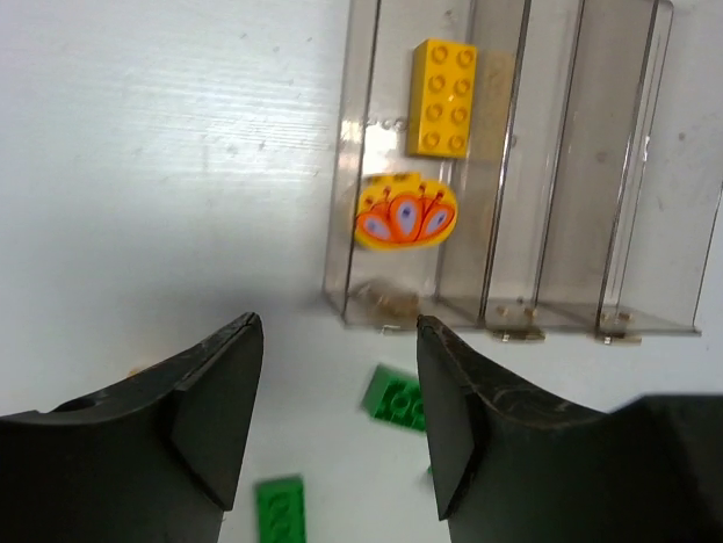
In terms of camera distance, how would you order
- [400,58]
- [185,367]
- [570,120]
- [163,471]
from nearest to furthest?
[163,471]
[185,367]
[400,58]
[570,120]

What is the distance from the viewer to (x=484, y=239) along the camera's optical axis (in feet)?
0.83

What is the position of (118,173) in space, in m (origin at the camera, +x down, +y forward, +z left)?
(-0.054, 0.247, 0.133)

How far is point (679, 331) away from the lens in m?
0.29

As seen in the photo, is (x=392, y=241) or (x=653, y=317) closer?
(x=392, y=241)

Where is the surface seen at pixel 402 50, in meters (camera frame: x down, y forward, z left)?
(-0.134, 0.275, -0.025)

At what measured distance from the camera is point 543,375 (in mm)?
348

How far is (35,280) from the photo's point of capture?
0.802ft

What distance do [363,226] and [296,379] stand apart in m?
0.11

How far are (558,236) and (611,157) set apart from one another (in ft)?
0.23

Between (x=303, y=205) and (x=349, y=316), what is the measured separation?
2.99 inches

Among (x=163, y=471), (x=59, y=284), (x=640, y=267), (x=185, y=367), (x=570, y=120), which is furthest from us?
(x=640, y=267)

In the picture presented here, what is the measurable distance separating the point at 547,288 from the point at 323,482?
211mm

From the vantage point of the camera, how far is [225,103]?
0.837ft

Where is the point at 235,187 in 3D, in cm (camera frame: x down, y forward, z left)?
(-4.9, 26.4, 7.4)

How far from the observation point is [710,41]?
33.6cm

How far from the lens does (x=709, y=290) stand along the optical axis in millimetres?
378

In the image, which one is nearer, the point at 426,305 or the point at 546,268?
the point at 426,305

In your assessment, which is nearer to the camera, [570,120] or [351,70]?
[351,70]

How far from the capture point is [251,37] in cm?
25.3

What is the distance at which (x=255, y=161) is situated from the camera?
265mm

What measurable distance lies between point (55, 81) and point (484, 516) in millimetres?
275

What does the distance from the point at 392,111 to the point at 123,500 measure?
10.17 inches
